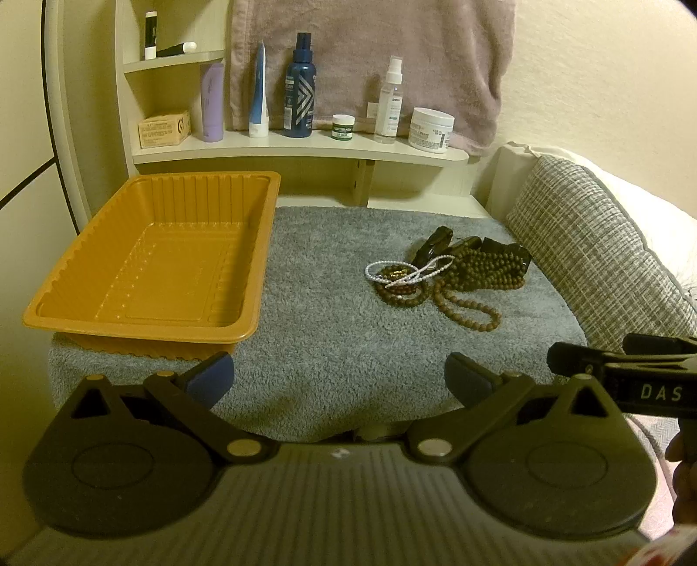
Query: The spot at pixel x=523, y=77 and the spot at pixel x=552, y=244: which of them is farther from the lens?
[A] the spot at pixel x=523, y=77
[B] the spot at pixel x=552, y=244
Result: A
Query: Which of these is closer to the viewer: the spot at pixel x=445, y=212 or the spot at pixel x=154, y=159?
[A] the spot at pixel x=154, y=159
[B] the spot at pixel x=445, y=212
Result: A
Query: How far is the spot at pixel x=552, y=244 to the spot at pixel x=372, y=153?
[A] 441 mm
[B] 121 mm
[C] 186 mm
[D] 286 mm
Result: D
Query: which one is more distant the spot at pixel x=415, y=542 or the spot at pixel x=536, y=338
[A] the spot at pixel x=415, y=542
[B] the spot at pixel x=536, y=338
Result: B
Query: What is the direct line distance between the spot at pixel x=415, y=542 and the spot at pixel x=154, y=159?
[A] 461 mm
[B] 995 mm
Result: A
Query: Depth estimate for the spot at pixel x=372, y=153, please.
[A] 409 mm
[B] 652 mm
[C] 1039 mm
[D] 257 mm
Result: A
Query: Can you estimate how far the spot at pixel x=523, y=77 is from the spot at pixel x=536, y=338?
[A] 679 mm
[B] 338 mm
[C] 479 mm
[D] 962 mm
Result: C
